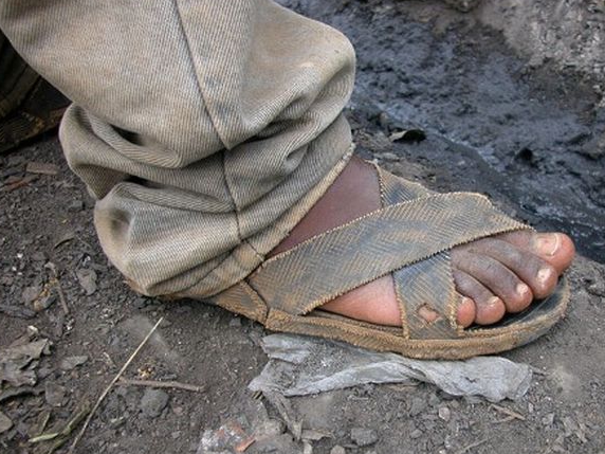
Question: the sandal @ (x=411, y=269), width
Reply in plain English.
Answer: The sandal @ (x=411, y=269): about 11.3 cm.

Question: Okay, and how long is the debris @ (x=380, y=367)? Reply in plain English.
Answer: My estimate is 16.7 cm.

Question: What is the depth value of the dry stick @ (x=87, y=423)? Reply in plain English.
Answer: It's roughly 61.2 cm from the lens.

